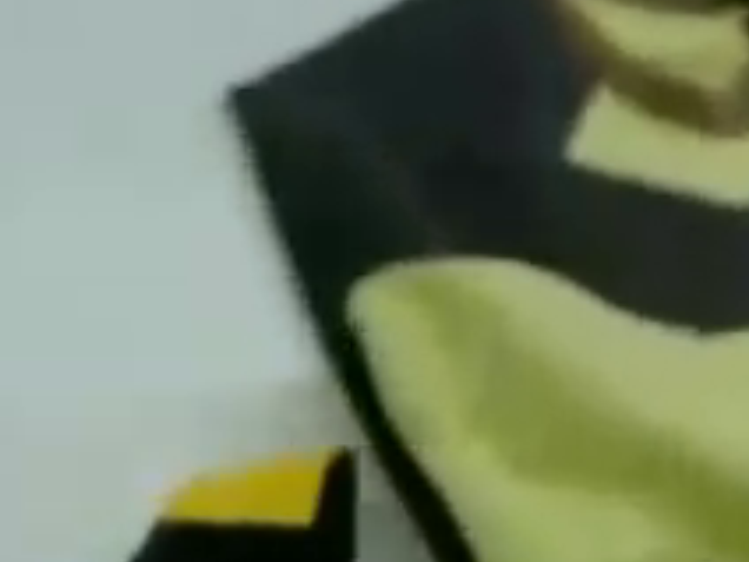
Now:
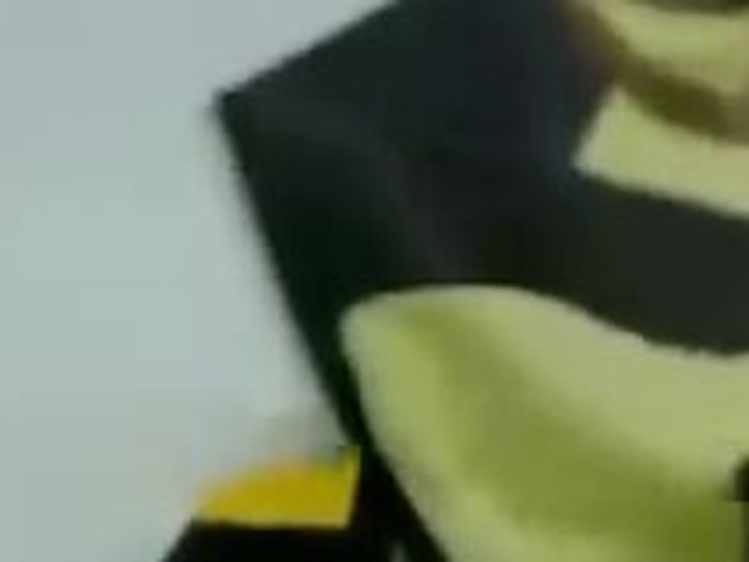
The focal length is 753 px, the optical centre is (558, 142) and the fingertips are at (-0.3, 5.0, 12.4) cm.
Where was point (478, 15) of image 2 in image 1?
[473, 17]
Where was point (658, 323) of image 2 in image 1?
[648, 303]
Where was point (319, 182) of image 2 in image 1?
[325, 170]
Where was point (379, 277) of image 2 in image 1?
[387, 253]
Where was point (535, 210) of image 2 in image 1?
[528, 198]
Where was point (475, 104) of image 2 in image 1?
[469, 99]
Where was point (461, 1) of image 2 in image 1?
[457, 4]
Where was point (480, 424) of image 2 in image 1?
[482, 383]
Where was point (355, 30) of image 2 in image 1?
[359, 30]
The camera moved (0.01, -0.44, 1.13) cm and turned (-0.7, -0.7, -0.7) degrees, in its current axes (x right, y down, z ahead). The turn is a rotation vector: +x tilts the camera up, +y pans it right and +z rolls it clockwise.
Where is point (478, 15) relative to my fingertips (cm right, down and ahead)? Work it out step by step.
Match in image 1: (473, 17)
Lens distortion: small
Corrected for the turn = (473, 17) rotated by (0.7, 0.7, 0.7) degrees = (484, 7)
Shift in y = 7 - 15 = -8 px, too small to triangulate
Depth ≈ 18.6 cm
Right of the camera = (x - centre x) × depth / focal length = (478 - 558) × 18.6 / 753 = -2.0 cm
Down from the camera = (y - centre y) × depth / focal length = (15 - 142) × 18.6 / 753 = -3.1 cm
Offset = (right, down, depth) - fingertips = (-2.0, -3.1, 18.6) - (-0.3, 5.0, 12.4) = (-1.7, -8.1, 6.2) cm
Between the fingers? no
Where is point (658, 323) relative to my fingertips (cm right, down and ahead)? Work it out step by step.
Match in image 1: (648, 303)
Lens distortion: small
Corrected for the turn = (648, 303) rotated by (0.7, 0.7, 0.7) degrees = (655, 295)
Shift in y = 295 - 323 = -28 px
Pixels from centre = 295 - 142 = 153 px
Depth = (focal length × move down - pixels from centre × move ahead) / shift = (753 × (-0.44) - 153 × 1.13) / (-28) = (-331.32 - 172.89) / (-28) = -504.21 / (-28) = 18.0 cm
Right of the camera = (x - centre x) × depth / focal length = (658 - 558) × 18.0 / 753 = 2.4 cm
Down from the camera = (y - centre y) × depth / focal length = (323 - 142) × 18.0 / 753 = 4.3 cm
Offset = (right, down, depth) - fingertips = (2.4, 4.3, 18.0) - (-0.3, 5.0, 12.4) = (2.7, -0.7, 5.6) cm
Between the fingers? no
